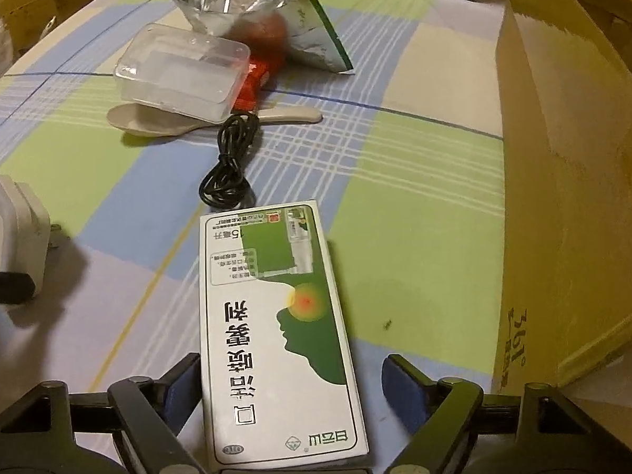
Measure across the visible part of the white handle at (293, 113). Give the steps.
True size ≈ 4.6 cm
Opposite edges: (257, 115), (322, 113)
Size in the image = √((322 − 257)² + (115 − 113)²) = 65 px
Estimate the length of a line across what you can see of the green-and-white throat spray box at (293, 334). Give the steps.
True size ≈ 5.5 cm
Opposite edges: (201, 348), (344, 327)
Size in the image = √((344 − 201)² + (348 − 327)²) = 145 px
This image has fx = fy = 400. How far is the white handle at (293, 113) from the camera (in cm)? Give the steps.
Depth = focal length × true size ÷ size in the image = 400 × 4.6 ÷ 65 = 28.3 cm
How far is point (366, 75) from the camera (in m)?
0.29
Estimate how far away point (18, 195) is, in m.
0.17
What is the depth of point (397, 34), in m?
0.33
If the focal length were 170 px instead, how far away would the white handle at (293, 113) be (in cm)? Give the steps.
Depth = focal length × true size ÷ size in the image = 170 × 4.6 ÷ 65 = 12.0 cm
